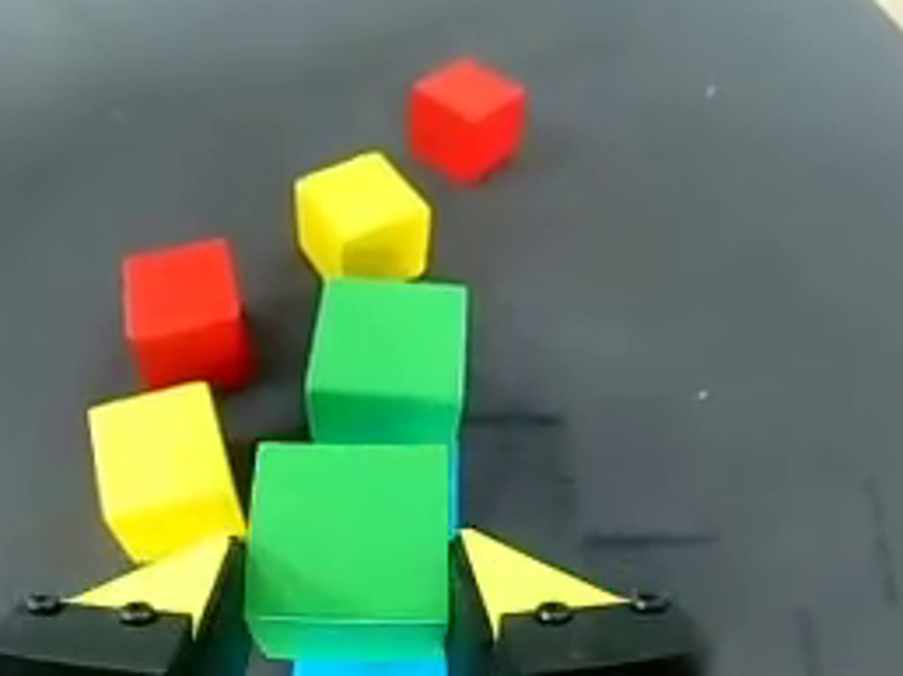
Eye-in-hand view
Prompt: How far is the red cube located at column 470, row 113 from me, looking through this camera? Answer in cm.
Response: Looks like 24.9 centimetres.

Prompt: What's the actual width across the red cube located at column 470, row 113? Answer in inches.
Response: Probably around 1.6 inches.

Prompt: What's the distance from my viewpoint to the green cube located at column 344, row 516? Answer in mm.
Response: That's 106 millimetres.

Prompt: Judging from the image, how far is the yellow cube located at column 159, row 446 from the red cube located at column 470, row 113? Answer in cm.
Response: It comes to 15.3 centimetres.

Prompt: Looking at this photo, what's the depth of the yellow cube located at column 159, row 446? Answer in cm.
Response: Estimated at 16.0 centimetres.

